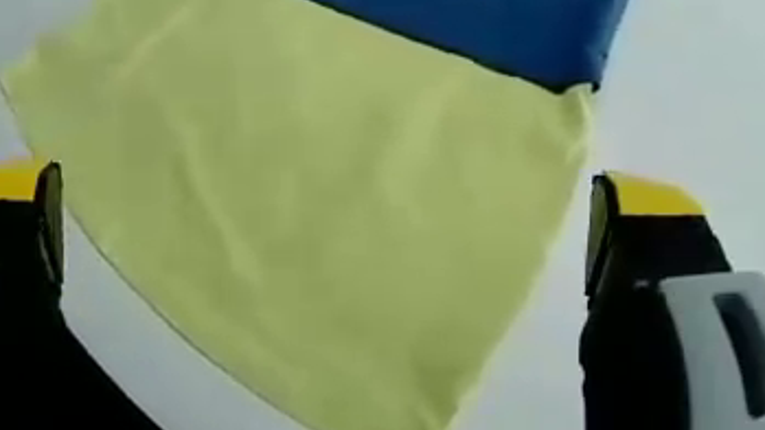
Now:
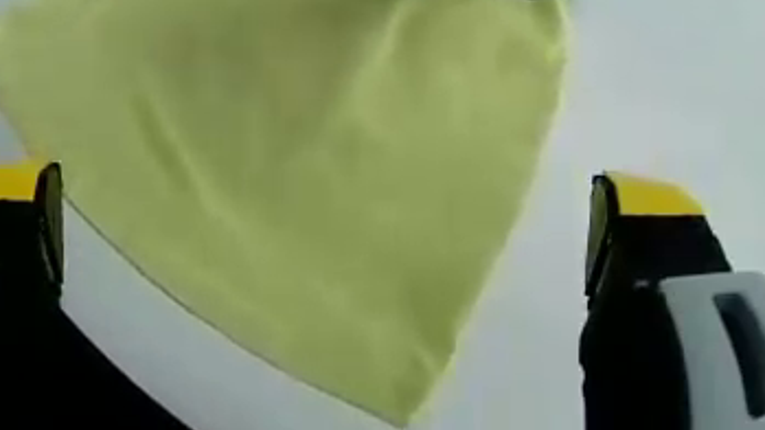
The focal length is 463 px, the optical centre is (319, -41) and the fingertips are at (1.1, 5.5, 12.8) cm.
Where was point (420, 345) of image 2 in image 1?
[424, 404]
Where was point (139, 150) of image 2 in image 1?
[170, 205]
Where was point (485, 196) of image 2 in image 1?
[498, 275]
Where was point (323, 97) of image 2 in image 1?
[351, 170]
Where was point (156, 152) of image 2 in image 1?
[185, 208]
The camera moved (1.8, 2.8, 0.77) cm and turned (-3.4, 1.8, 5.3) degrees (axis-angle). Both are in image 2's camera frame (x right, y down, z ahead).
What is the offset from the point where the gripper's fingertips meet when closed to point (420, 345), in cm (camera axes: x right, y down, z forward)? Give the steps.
In image 1: (424, 404)
Lens distortion: too large to triangulate
Estimated depth ≈ 13.3 cm
Right of the camera ≈ 4.0 cm
Down from the camera ≈ 15.3 cm
From the fingertips = (right, down, depth) - fingertips = (4.0, 15.3, 13.3) - (1.1, 5.5, 12.8) = (2.9, 9.8, 0.5) cm
Is that point where the fingertips would close? no
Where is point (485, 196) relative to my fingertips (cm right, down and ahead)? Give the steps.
In image 1: (498, 275)
Lens distortion: too large to triangulate
Estimated depth ≈ 17.5 cm
Right of the camera ≈ 7.3 cm
Down from the camera ≈ 10.4 cm
From the fingertips = (right, down, depth) - fingertips = (7.3, 10.4, 17.5) - (1.1, 5.5, 12.8) = (6.2, 4.9, 4.7) cm
Is that point where the fingertips would close? no
